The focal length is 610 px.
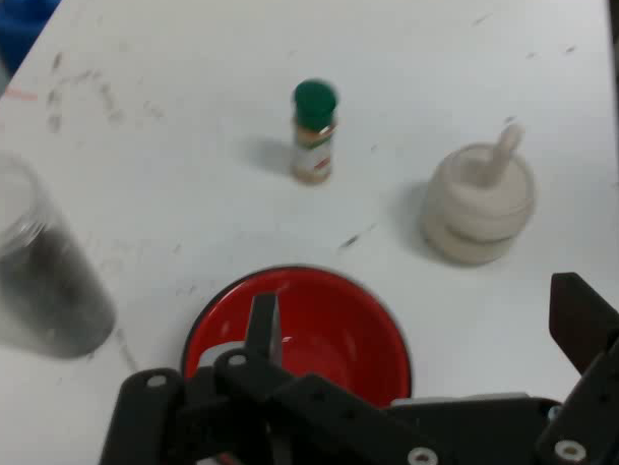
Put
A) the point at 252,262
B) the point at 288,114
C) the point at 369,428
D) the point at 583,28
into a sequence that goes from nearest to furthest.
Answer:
the point at 369,428, the point at 252,262, the point at 288,114, the point at 583,28

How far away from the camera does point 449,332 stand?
495 millimetres

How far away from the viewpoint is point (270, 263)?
0.518 metres

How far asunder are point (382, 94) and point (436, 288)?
0.717ft

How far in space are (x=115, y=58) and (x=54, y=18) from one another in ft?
0.289

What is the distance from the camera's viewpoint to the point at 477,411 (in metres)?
0.114

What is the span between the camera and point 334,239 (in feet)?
1.747

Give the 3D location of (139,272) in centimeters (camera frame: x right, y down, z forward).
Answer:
(-13.9, 3.3, 50.7)

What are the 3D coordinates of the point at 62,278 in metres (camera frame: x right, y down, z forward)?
(-0.151, 0.028, 0.381)

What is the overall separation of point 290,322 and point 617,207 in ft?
1.064

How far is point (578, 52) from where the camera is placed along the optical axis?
0.668 m

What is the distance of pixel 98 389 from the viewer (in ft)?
1.506

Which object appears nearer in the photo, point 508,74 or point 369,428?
point 369,428

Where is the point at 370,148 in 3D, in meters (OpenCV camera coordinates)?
(0.058, -0.081, 0.586)

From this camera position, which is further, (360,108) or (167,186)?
(360,108)

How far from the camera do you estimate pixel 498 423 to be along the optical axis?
0.363 ft

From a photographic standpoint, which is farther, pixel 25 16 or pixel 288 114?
pixel 25 16

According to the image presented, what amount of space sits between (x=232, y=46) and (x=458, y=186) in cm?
30.7

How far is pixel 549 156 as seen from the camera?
0.592 meters

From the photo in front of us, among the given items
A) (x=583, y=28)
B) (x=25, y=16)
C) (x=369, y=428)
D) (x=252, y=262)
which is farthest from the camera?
(x=25, y=16)

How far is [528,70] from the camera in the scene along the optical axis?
65.0 centimetres

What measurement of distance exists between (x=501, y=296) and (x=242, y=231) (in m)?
0.225

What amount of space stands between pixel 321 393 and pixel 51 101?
22.11 inches
